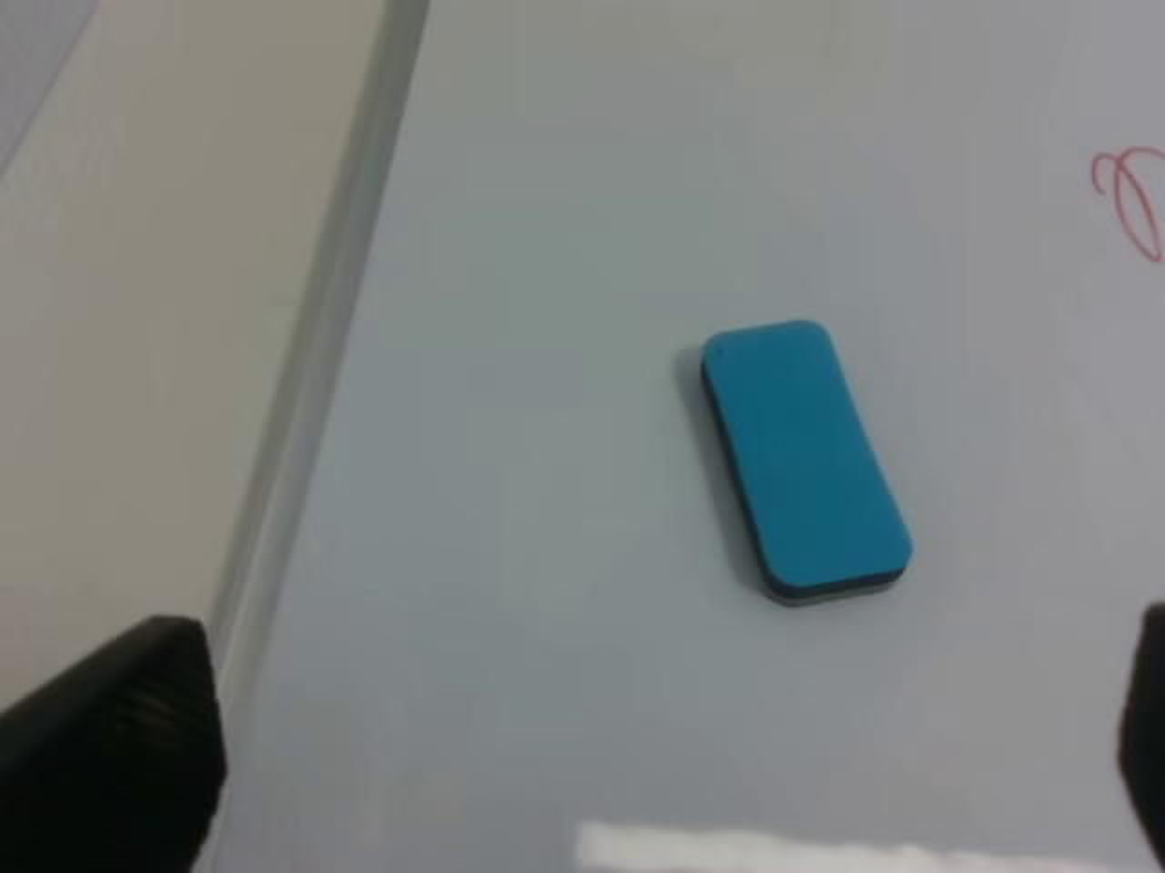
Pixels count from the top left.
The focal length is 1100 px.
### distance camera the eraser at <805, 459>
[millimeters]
396 millimeters from the camera.

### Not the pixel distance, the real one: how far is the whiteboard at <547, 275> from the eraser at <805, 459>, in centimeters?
It's about 13.7 centimeters.

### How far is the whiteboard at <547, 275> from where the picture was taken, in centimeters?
Looks like 46.0 centimeters.

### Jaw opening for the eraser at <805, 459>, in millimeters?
I'd say 51 millimeters.

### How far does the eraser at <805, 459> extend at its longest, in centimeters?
Estimated 10.8 centimeters.

